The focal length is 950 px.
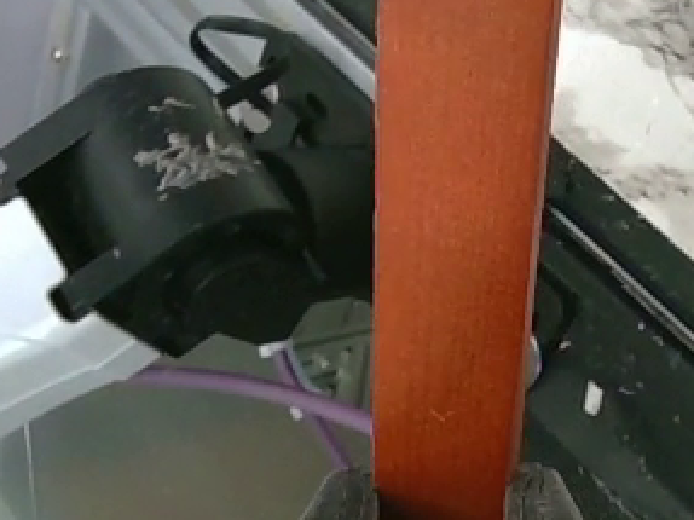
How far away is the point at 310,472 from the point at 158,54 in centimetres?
23.7

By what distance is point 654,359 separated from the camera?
0.329 meters

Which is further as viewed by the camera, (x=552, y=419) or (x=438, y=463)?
(x=552, y=419)

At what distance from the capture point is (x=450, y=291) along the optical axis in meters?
0.122

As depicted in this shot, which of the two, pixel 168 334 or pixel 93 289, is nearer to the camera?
pixel 93 289

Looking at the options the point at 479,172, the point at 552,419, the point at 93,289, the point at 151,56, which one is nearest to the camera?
the point at 479,172

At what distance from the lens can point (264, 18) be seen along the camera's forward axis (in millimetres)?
472

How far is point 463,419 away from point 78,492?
1.992ft

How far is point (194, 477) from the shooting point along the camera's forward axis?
1.849 ft

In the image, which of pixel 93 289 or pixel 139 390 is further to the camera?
pixel 139 390

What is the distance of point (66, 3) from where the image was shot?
23.63 inches

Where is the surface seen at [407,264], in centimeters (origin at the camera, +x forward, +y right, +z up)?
(12.2, 0.8, -0.1)

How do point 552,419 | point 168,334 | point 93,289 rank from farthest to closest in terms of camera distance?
1. point 552,419
2. point 168,334
3. point 93,289

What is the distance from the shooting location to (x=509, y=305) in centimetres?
12.1

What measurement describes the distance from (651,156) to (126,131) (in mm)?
172

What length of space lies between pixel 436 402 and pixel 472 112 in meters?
0.040

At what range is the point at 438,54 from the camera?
11.1 cm

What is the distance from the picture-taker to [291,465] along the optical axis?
0.493 m

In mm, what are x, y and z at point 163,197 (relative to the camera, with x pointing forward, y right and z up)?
(304, -55, 18)

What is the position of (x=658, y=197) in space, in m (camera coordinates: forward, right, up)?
(0.320, 0.107, 0.022)

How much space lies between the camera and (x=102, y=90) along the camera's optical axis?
326mm

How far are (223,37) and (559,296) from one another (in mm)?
230

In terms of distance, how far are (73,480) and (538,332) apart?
438 millimetres
